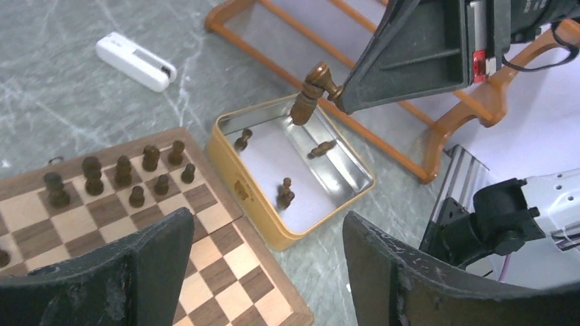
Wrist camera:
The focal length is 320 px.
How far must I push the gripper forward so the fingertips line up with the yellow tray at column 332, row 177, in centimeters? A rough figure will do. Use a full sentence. The approach depth from the fingertips to the yellow tray at column 332, row 177 is about 24 cm.
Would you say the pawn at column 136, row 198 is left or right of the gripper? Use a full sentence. The pawn at column 136, row 198 is positioned to the gripper's left.
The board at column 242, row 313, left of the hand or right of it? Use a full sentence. To bring the tool in line with the board at column 242, row 313, nudge it left.
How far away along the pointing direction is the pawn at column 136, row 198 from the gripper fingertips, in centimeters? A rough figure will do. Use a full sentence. Counting only the direction the gripper points, the pawn at column 136, row 198 is ahead of the jaw tips by 11 cm.
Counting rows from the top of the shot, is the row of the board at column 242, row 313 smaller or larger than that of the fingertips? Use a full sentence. The row number is larger for the board at column 242, row 313.
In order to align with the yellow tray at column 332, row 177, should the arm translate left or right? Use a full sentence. In this image, the yellow tray at column 332, row 177 sits on the gripper's right.
